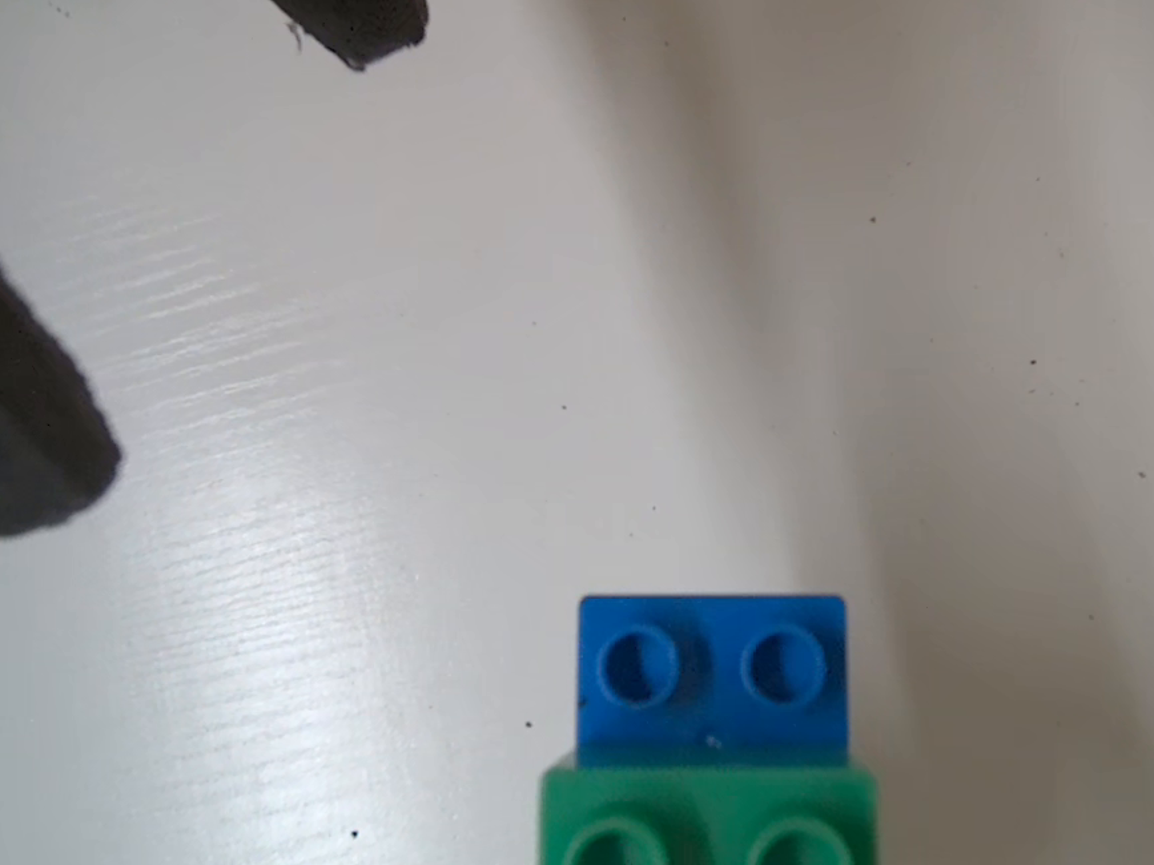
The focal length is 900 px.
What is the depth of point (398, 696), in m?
0.196
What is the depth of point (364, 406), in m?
0.203
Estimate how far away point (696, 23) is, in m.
0.209
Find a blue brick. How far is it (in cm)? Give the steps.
Position in the image: (722, 676)
Edges: (578, 678), (845, 678)
Span in pixels = 845 - 578 = 267 px
True span ~ 2.7 cm
Depth = focal length * true span / span in pixels = 900 * 2.7 / 267 = 9.1 cm
